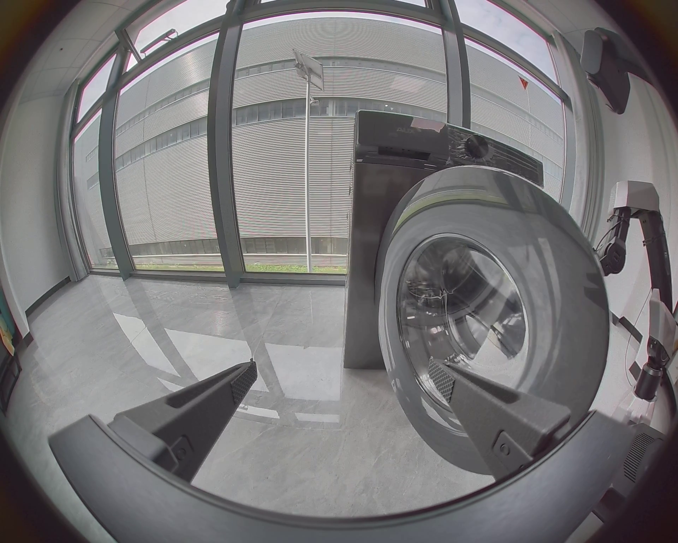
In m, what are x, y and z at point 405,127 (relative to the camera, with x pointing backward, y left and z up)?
(-0.325, -0.147, 0.315)

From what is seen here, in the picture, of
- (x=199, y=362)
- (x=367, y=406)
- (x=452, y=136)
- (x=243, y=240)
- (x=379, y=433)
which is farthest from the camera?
(x=243, y=240)

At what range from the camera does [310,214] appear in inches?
46.40

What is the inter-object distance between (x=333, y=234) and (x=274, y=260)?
47.9 cm

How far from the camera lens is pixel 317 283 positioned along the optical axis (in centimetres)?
130.7

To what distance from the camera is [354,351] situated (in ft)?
2.062

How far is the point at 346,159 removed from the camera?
40.20 inches

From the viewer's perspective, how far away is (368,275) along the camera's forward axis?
49.2 cm

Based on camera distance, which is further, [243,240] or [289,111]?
[243,240]

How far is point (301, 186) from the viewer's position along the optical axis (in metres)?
1.099

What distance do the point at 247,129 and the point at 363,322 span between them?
1314 millimetres

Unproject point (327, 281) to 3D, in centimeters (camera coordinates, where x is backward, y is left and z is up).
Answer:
(-130.5, 8.1, -7.8)

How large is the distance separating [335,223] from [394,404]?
3.444 ft

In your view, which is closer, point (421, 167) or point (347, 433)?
point (421, 167)

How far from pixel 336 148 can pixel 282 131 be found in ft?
1.180

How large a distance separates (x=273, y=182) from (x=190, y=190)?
0.668 meters

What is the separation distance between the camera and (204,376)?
1.947 feet

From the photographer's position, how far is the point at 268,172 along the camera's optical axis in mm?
1055

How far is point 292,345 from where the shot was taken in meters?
0.801

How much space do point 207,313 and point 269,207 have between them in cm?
78.5

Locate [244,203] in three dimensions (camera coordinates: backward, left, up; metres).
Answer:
(-1.141, 0.648, 0.466)

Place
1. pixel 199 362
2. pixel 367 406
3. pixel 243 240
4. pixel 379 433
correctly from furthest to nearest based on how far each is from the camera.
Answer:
1. pixel 243 240
2. pixel 199 362
3. pixel 367 406
4. pixel 379 433
